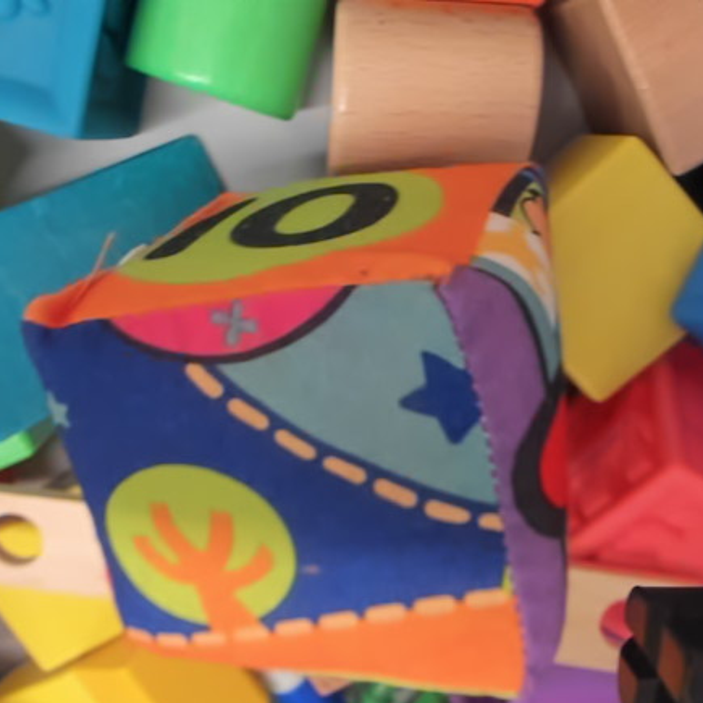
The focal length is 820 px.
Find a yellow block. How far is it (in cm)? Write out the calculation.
Location: (631, 233)
Edges: (623, 137), (640, 370)
Span in the image = sqrt((640 - 623)^2 + (370 - 137)^2) = 234 px
Physical span: about 5.4 cm
Depth = focal length * physical span / span in the image = 820 * 5.4 / 234 = 18.9 cm
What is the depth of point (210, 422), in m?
0.13
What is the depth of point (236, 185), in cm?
22.4
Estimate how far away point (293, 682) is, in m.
0.25
